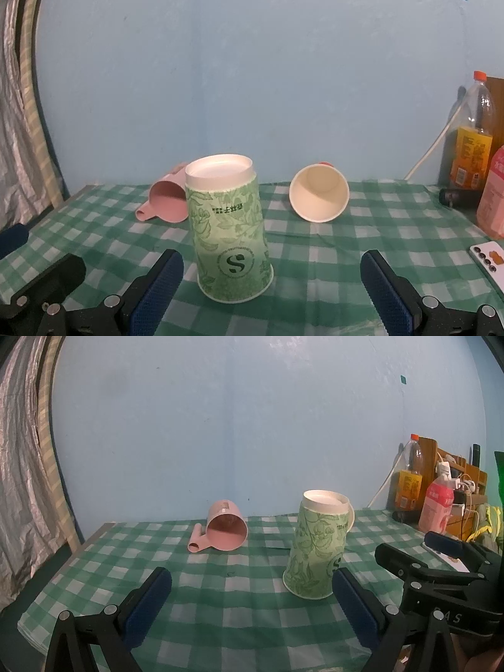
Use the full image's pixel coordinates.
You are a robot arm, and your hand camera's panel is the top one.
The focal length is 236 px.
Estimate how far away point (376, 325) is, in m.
0.18
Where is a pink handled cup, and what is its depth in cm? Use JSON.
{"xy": [168, 199], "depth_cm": 38.7}
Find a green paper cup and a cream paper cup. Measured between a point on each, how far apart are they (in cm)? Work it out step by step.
Green paper cup: pixel (231, 232), depth ≈ 18.9 cm
Cream paper cup: pixel (319, 194), depth ≈ 40.7 cm
Difference in the image plane ≈ 11.9 cm
Depth difference = 40.7 − 18.9 = 21.8 cm
Total distance = √(difference in the image plane² + depth difference²) = √(11.9² + 21.8²) = 24.8 cm
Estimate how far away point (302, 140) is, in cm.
43.9
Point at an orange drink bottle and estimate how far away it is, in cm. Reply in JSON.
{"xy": [471, 140], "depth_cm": 33.3}
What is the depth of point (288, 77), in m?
0.39
